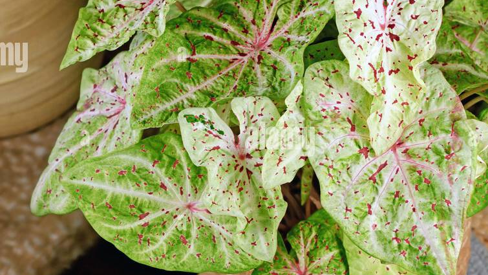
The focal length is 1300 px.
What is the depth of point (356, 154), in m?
0.940
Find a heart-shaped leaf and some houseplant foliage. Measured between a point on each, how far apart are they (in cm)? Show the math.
Heart-shaped leaf: pixel (397, 178), depth ≈ 93.4 cm
Houseplant foliage: pixel (298, 120), depth ≈ 94.0 cm
Offset in the image plane ≈ 8.2 cm
Depth offset = 94.0 − 93.4 = 0.6 cm
Total distance = √(offset in the image plane² + depth offset²) = √(8.2² + 0.6²) = 8.2 cm
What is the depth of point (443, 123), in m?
0.936
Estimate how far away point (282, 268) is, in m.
1.028
